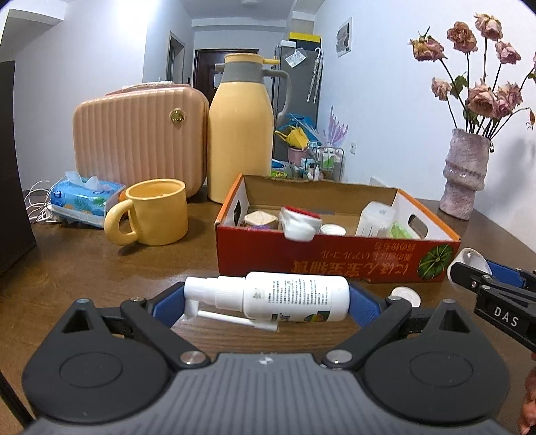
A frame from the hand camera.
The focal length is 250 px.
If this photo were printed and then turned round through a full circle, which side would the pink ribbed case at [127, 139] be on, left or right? Left
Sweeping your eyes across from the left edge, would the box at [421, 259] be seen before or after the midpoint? After
